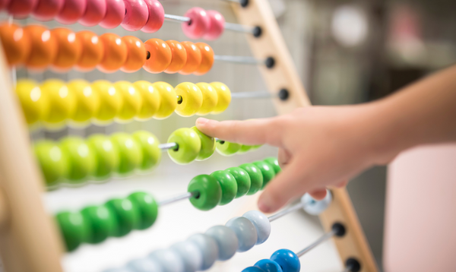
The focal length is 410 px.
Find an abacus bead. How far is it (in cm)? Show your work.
Pixel: (90, 51)
Edge pixels: (88, 71), (90, 31)
Span in the image = √((90 - 88)² + (71 - 31)²) = 40 px
True span ≈ 1.9 cm
Distance from the camera = focal length · true span / span in the image = 410 · 1.9 / 40 = 19.5 cm
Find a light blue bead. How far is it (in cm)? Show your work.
Pixel: (243, 232)
Edge pixels: (235, 217), (251, 248)
Span in the image = √((251 - 235)² + (248 - 217)²) = 35 px
True span ≈ 1.9 cm
Distance from the camera = focal length · true span / span in the image = 410 · 1.9 / 35 = 22.3 cm
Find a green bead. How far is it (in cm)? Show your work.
Pixel: (103, 156)
Edge pixels: (99, 134), (107, 178)
Span in the image = √((107 - 99)² + (178 - 134)²) = 45 px
True span ≈ 2.0 cm
Distance from the camera = focal length · true span / span in the image = 410 · 2.0 / 45 = 18.2 cm
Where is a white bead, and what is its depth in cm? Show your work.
Pixel: (259, 225)
Edge pixels: (252, 210), (267, 239)
Span in the image = √((267 - 252)² + (239 - 210)²) = 33 px
True span ≈ 1.9 cm
Distance from the camera = focal length · true span / span in the image = 410 · 1.9 / 33 = 23.6 cm
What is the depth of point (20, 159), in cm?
14.8
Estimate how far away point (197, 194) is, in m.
0.23
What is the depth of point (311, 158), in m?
0.18
